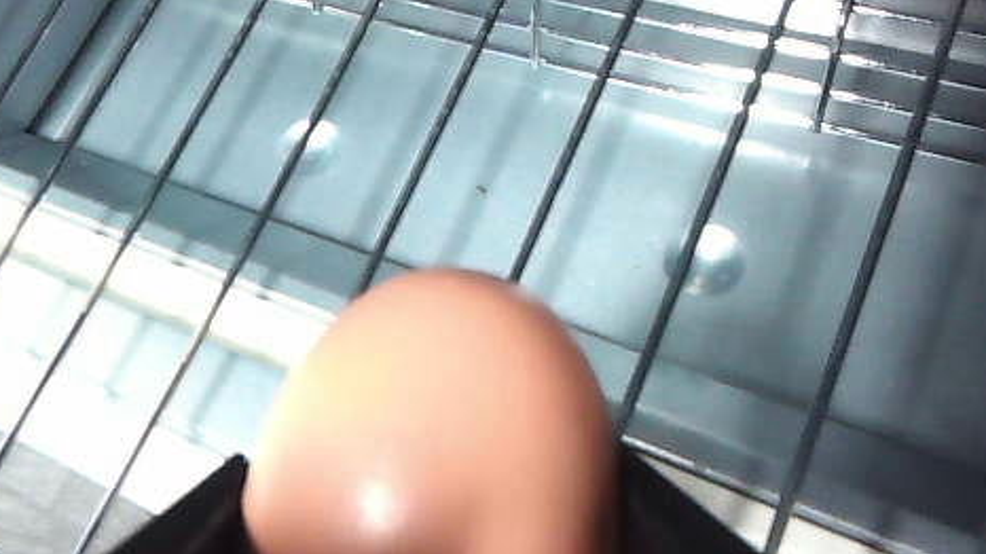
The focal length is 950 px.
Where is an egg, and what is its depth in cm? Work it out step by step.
Location: (430, 493)
Edge pixels: (244, 513), (612, 513)
Span in pixels = 612 - 244 = 368 px
True span ≈ 3.8 cm
Depth = focal length × true span / span in pixels = 950 × 3.8 / 368 = 9.8 cm
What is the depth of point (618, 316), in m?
0.200
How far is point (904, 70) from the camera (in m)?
0.198
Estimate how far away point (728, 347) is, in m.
0.191
